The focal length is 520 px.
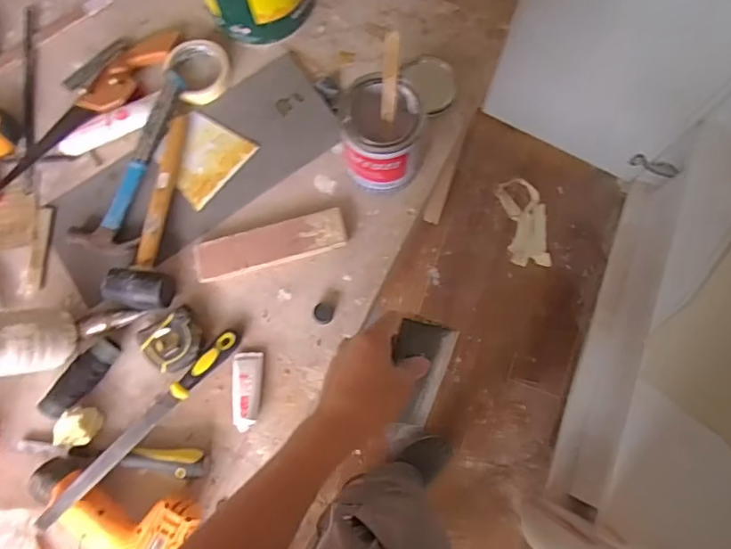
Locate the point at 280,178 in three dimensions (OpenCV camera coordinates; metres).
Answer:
(-0.120, -0.136, 0.740)

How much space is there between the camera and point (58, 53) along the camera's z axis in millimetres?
788

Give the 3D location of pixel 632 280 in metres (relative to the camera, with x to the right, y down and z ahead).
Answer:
(0.718, 0.016, 1.399)

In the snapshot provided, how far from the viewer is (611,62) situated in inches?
52.05

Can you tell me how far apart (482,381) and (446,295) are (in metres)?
0.251

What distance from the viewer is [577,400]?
1372 millimetres

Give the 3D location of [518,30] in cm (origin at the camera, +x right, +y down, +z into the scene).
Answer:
(41.7, -66.4, 141.9)

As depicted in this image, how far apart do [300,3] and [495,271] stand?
95.9cm

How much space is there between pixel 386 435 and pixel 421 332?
3.099 ft

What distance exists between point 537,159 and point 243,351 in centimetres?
120.7

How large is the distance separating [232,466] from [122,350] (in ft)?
0.678

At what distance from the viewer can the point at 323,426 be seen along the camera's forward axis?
0.436m

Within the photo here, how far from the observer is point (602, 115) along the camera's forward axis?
4.573 feet

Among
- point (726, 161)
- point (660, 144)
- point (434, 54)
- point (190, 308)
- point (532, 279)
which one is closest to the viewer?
point (190, 308)

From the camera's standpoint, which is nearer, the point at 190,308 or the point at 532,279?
the point at 190,308

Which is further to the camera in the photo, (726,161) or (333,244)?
(726,161)

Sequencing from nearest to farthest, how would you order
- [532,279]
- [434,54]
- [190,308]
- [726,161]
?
[190,308] → [434,54] → [726,161] → [532,279]

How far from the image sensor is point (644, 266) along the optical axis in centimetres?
138.5

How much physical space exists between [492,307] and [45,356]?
1.106m

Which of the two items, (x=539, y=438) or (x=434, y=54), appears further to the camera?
(x=539, y=438)

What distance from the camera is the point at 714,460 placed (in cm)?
104.0

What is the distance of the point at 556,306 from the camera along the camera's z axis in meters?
1.469

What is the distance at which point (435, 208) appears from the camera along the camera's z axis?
1485 mm
